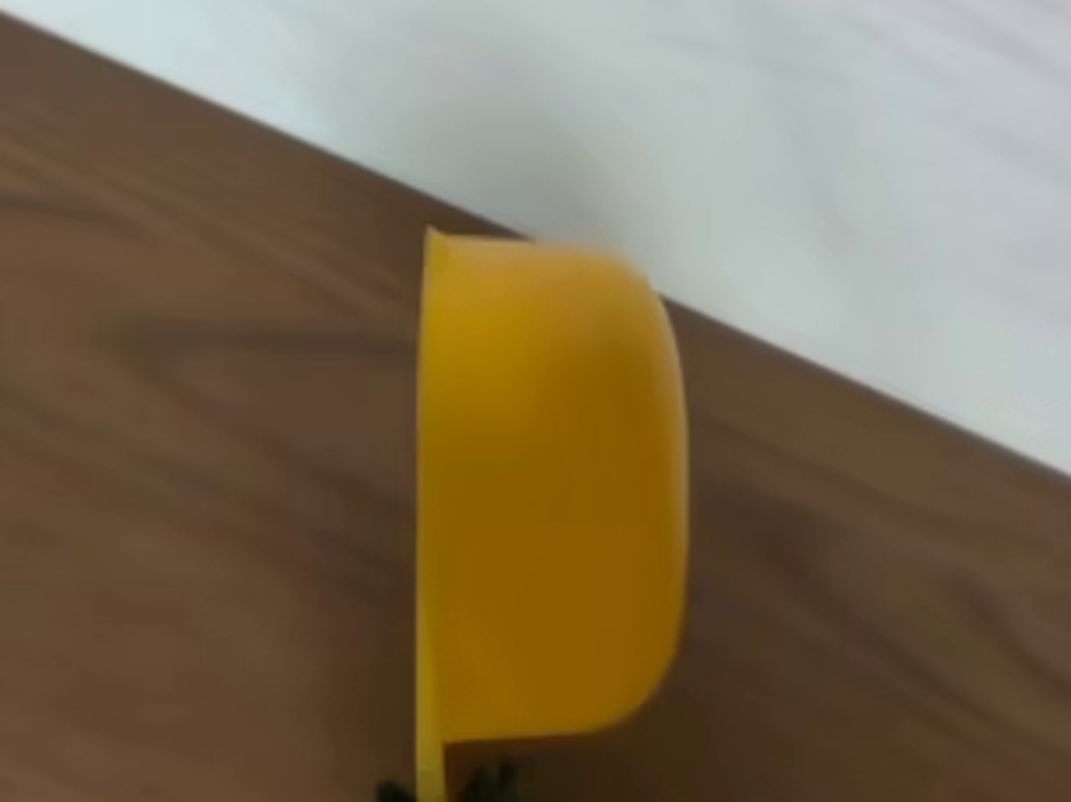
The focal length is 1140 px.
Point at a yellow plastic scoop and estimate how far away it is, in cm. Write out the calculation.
Pixel: (551, 425)
Endpoints: (418, 549), (684, 549)
Size in pixels = 684 − 418 = 266 px
Real size ≈ 2.4 cm
Distance = focal length × real size ÷ size in pixels = 1140 × 2.4 ÷ 266 = 10.3 cm
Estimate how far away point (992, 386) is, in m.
0.43
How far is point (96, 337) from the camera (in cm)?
35.1
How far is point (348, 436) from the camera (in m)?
0.36
